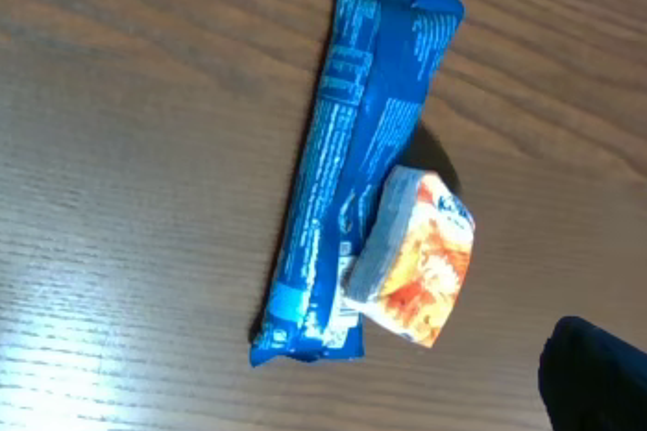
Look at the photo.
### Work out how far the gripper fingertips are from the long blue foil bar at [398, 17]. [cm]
20.8 centimeters.

